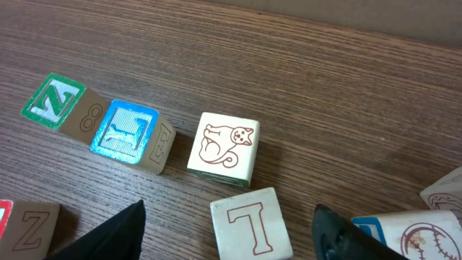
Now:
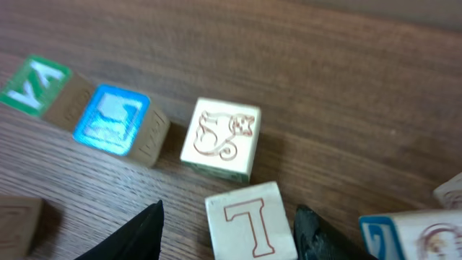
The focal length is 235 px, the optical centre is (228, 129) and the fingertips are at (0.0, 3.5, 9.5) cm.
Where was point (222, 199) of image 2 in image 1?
[225, 203]
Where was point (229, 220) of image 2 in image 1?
[232, 221]
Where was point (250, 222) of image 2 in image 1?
[250, 223]
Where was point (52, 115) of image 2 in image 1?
[68, 127]
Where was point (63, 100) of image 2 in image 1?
[79, 114]
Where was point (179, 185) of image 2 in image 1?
[185, 190]
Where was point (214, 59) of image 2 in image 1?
[216, 72]
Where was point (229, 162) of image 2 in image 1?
[231, 170]
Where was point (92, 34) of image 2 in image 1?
[102, 49]
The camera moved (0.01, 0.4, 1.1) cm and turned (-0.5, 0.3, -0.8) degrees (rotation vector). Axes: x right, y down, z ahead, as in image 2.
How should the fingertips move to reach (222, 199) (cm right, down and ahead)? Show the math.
Match in image 1: (225, 203)
Lens distortion: small
Without the rotation = (225, 203) rotated by (0.5, -0.3, 0.8) degrees = (223, 201)
Parallax in y = 201 − 199 = 2 px, too small to triangulate
Depth ≈ 9.2 cm
Right of the camera = (x − centre x) × depth ÷ focal length = (222 − 228) × 9.2 ÷ 235 = -0.2 cm
Down from the camera = (y − centre y) × depth ÷ focal length = (199 − 129) × 9.2 ÷ 235 = 2.7 cm
Offset = (right, down, depth) − fingertips = (-0.2, 2.7, 9.2) − (0.0, 3.5, 9.5) = (-0.2, -0.8, -0.3) cm
Is that point where the fingertips would close? yes
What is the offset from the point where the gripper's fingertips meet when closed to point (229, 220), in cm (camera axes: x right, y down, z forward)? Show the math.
Match in image 1: (232, 221)
Lens distortion: small
Without the rotation = (232, 221) rotated by (0.5, -0.3, 0.8) degrees = (229, 219)
Parallax in y = 219 − 220 = -1 px, too small to triangulate
Depth ≈ 8.9 cm
Right of the camera = (x − centre x) × depth ÷ focal length = (229 − 228) × 8.9 ÷ 235 = 0.0 cm
Down from the camera = (y − centre y) × depth ÷ focal length = (220 − 129) × 8.9 ÷ 235 = 3.4 cm
Offset = (right, down, depth) − fingertips = (0.0, 3.4, 8.9) − (0.0, 3.5, 9.5) = (0.0, -0.1, -0.6) cm
Is that point where the fingertips would close? yes
